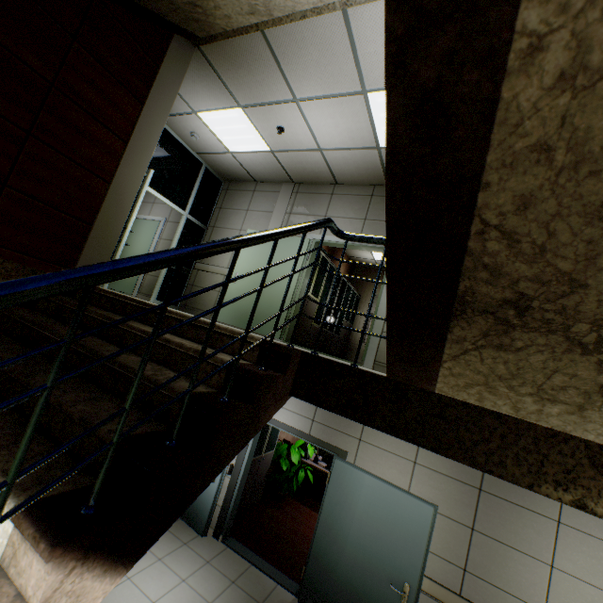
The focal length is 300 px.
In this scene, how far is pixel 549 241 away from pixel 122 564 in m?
1.67

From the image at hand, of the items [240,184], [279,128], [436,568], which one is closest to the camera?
[436,568]

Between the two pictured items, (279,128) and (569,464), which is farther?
(279,128)

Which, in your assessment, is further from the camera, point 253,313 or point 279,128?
point 279,128

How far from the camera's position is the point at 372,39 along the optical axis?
124 inches

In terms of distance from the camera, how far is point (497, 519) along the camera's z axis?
378cm

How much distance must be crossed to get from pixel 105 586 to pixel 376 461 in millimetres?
4152

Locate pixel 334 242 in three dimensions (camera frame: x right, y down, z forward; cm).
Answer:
(63, -112, 571)

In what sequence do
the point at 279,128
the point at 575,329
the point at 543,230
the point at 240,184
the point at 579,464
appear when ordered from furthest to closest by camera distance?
the point at 240,184, the point at 279,128, the point at 579,464, the point at 575,329, the point at 543,230

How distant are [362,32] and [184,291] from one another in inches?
222

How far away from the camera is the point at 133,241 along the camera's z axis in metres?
8.17

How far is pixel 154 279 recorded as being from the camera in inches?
294

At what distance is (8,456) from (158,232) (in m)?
7.54

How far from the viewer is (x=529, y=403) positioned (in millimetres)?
1185

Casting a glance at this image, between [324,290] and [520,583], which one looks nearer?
[520,583]

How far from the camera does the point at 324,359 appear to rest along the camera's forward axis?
193cm

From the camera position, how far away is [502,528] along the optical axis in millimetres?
3742

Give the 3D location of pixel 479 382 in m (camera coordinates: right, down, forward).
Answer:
(0.73, 0.33, 1.23)

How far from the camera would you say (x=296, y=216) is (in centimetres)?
624

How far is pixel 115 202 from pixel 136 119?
969mm

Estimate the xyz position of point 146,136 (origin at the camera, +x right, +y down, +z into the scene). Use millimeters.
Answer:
(-1794, -1914, 3490)

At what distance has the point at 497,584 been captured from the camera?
3.63 meters

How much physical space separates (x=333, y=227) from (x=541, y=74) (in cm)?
171
